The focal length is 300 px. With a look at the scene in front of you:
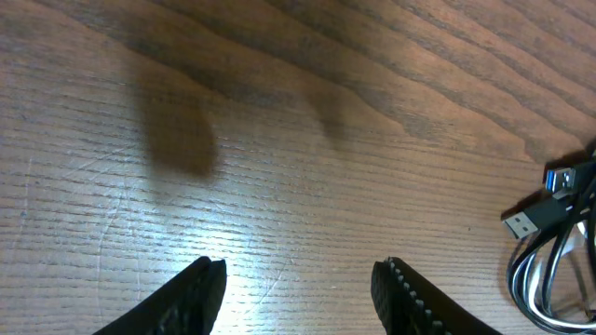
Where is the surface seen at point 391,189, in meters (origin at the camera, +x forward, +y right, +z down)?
(0.148, 0.045, 0.010)

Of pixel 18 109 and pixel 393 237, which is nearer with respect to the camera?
pixel 18 109

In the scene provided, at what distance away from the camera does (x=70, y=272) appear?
0.115 metres

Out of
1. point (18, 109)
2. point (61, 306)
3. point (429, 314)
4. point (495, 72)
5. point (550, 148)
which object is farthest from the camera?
point (550, 148)

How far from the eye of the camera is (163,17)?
0.100 meters

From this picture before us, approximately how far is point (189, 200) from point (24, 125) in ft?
0.190

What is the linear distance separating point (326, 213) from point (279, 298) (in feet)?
0.158

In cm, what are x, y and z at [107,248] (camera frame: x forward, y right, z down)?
(11.7, -7.5, 3.2)

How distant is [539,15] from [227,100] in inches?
6.04

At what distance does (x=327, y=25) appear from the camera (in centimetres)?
11.7

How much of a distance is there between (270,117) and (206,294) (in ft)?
0.222

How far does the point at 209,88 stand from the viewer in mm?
111

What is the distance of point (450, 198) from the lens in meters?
0.161

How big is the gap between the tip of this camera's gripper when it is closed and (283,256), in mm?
47

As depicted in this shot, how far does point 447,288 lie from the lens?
0.181 m

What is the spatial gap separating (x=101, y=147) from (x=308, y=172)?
0.079 metres

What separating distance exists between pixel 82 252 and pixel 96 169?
34 millimetres

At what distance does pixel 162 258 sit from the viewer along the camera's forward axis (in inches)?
4.89

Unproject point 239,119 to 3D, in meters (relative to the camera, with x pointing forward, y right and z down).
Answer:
(0.117, -0.023, -0.019)

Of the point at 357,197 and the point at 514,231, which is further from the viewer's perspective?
the point at 514,231

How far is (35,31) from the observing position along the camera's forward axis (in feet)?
0.302

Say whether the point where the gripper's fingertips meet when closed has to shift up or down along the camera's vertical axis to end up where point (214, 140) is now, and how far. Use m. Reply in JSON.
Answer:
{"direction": "up", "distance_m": 0.044}

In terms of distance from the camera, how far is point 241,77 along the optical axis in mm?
113

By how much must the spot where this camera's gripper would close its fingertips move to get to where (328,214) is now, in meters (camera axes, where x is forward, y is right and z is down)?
(0.046, 0.014, -0.012)

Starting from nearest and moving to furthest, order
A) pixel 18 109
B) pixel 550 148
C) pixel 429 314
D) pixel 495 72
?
pixel 429 314 < pixel 18 109 < pixel 495 72 < pixel 550 148

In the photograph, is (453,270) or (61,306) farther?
(453,270)

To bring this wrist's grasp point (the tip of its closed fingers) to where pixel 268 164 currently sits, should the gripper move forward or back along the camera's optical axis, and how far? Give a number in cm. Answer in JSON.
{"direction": "forward", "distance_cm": 3.1}
